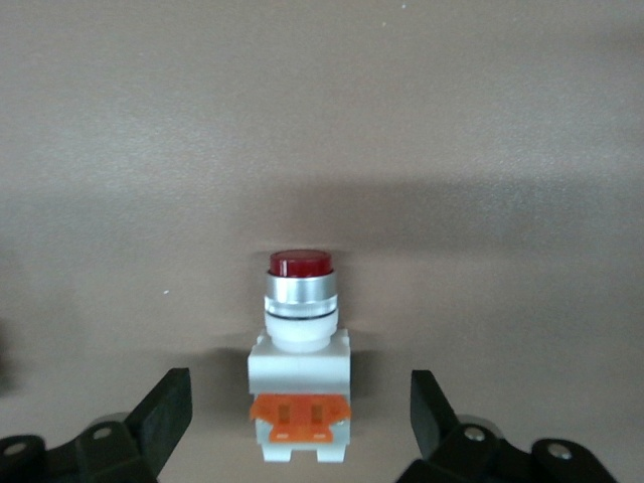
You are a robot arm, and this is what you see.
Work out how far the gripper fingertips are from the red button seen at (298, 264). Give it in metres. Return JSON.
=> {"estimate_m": 0.061}
